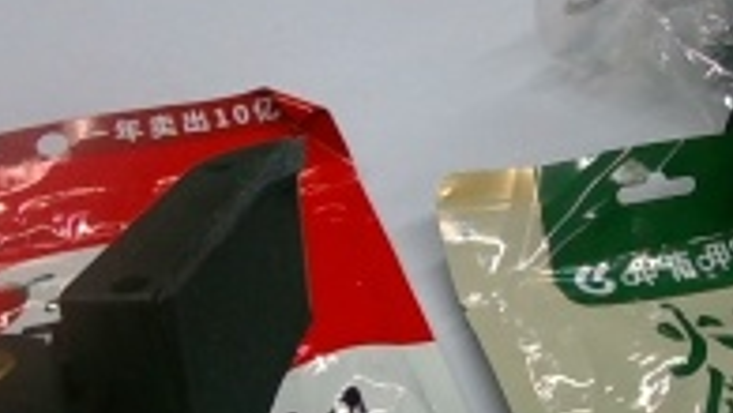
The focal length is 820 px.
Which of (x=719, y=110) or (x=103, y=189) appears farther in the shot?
(x=719, y=110)

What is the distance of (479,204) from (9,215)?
0.124m

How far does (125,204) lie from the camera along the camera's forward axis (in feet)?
0.781

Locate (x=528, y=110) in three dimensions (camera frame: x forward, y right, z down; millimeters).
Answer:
(284, 57, -34)

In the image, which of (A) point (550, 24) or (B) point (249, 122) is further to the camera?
(A) point (550, 24)

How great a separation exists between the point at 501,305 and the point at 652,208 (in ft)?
0.184

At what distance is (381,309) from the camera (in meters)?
0.211

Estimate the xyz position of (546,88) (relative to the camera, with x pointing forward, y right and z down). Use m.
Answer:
(0.294, 0.066, -0.044)

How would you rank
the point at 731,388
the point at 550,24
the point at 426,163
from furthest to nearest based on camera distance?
the point at 550,24 → the point at 426,163 → the point at 731,388

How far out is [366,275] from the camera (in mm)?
219

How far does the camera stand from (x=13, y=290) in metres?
0.221

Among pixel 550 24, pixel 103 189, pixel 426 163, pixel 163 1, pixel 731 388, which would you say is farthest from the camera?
pixel 163 1

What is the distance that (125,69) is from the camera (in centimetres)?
29.9

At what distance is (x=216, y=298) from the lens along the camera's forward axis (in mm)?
85

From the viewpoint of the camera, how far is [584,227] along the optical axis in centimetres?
23.1

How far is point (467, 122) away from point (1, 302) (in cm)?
14.6

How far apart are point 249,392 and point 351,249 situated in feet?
0.444

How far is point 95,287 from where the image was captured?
79 mm

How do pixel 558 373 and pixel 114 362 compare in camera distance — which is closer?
pixel 114 362

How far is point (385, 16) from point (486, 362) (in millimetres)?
168

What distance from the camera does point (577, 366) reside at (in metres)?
0.203

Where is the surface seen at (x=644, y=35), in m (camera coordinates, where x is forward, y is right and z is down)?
(0.293, 0.103, -0.064)

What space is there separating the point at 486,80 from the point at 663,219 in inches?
3.66
